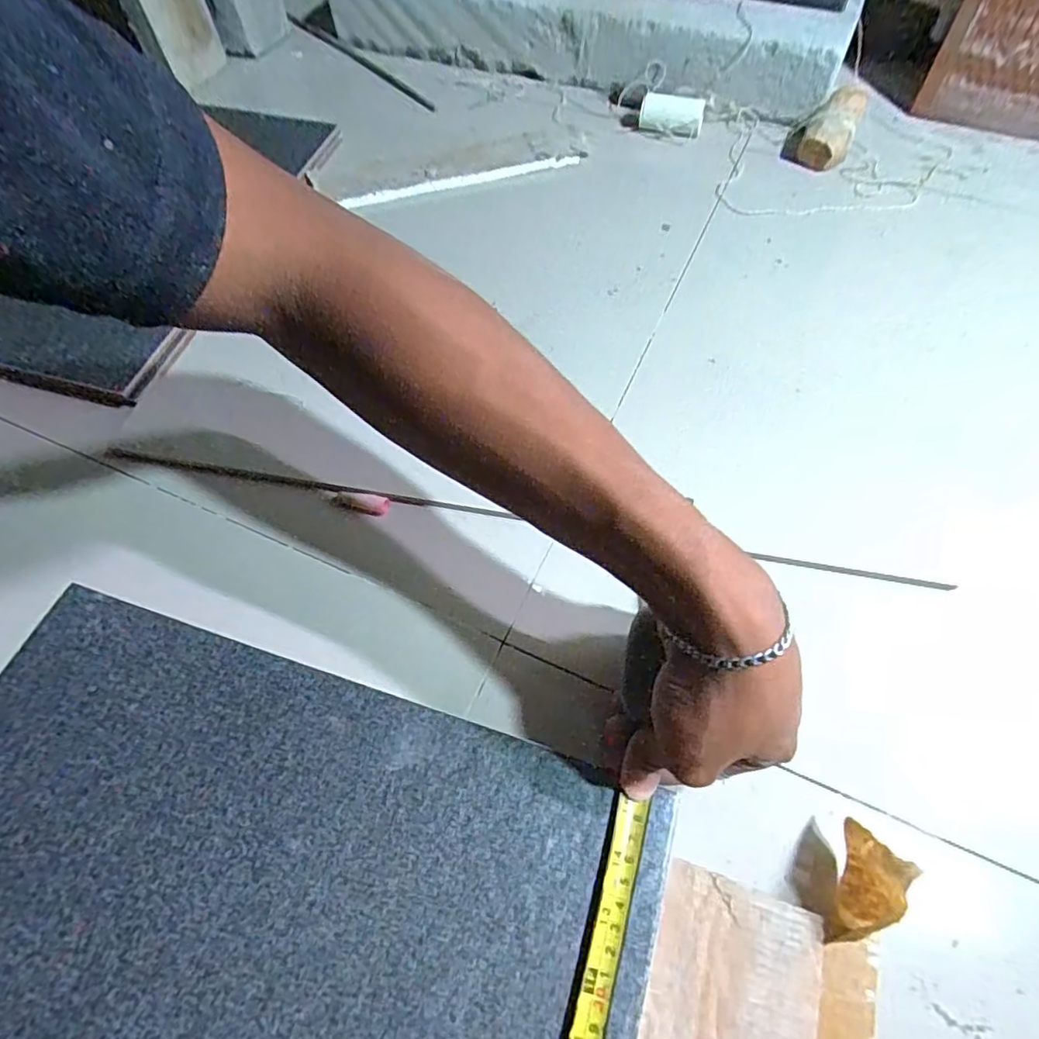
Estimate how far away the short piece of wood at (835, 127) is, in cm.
63.0
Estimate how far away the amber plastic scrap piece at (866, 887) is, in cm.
28.5
